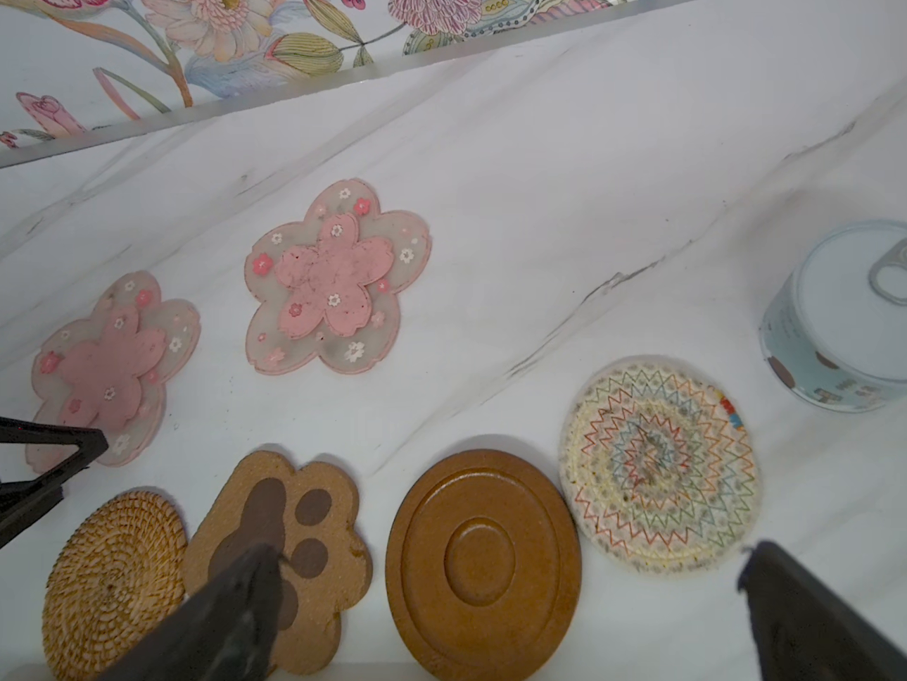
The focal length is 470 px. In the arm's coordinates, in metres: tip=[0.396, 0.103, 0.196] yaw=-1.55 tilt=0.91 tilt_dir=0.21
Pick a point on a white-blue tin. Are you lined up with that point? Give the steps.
White-blue tin: at (874, 317)
Where the gripper would land if it went straight down: (579, 542)
Offset right in the image ≈ 0.140 m
Offset up in the image ≈ 0.084 m
Image right, in the arm's axes = (cos(yaw), sin(yaw)) = (cos(-1.55), sin(-1.55)) = (0.021, -1.000)
Image up, in the arm's axes = (-sin(yaw), cos(yaw)) = (1.000, 0.021)
Move = offset right · image right + offset up · image up = 0.140 · (0.021, -1.000) + 0.084 · (1.000, 0.021) = (0.087, -0.138) m
Target = tip + move = (0.396, 0.103) + (0.087, -0.138) = (0.483, -0.035) m
Length of the move = √(0.087² + (-0.138)²) = 0.163 m
Lined up (within 0.02 m)? 0.163 ≥ 0.02, so no
